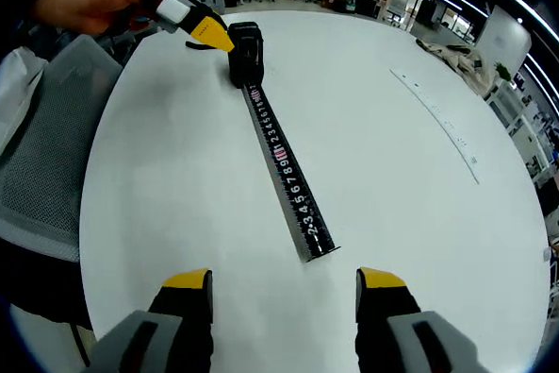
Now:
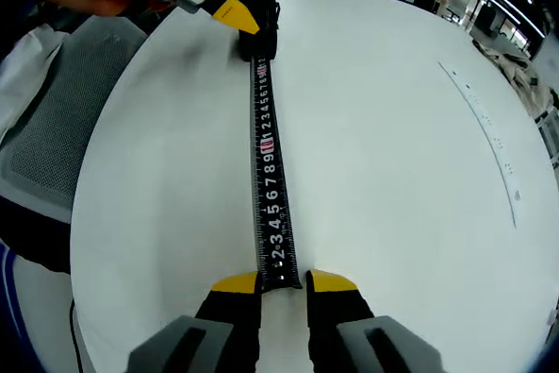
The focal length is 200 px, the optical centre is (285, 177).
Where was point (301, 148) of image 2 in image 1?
[299, 156]
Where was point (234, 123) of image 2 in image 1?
[238, 142]
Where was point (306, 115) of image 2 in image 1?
[296, 130]
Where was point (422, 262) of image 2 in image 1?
[410, 223]
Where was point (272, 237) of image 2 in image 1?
[300, 224]
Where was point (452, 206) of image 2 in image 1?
[419, 179]
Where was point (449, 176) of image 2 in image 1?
[412, 158]
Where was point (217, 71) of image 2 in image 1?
[206, 98]
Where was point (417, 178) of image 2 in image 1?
[388, 164]
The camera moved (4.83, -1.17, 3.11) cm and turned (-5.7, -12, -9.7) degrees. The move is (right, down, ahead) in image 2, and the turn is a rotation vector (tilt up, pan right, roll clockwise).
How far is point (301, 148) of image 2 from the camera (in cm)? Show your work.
In image 1: (299, 156)
Lens distortion: small
With the camera's turn undone = (299, 156) rotated by (5.7, 12, 9.7) degrees = (348, 141)
Shift in x = 348 − 301 = 47 px
Pixels from centre = 348 − 285 = 63 px
Depth = (focal length × move right − pixels from centre × move ahead) ÷ shift = (200 × 4.83 − 63 × 3.11) ÷ 47 = (966 − 195.93) ÷ 47 = 770.07 ÷ 47 = 16.4 cm
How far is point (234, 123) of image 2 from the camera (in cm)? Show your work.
In image 1: (238, 142)
Lens distortion: small
With the camera's turn undone = (238, 142) rotated by (5.7, 12, 9.7) degrees = (288, 118)
Shift in x = 288 − 234 = 54 px
Pixels from centre = 288 − 285 = 3 px
Depth = (focal length × move right − pixels from centre × move ahead) ÷ shift = (200 × 4.83 − 3 × 3.11) ÷ 54 = (966 − 9.33) ÷ 54 = 956.67 ÷ 54 = 17.7 cm
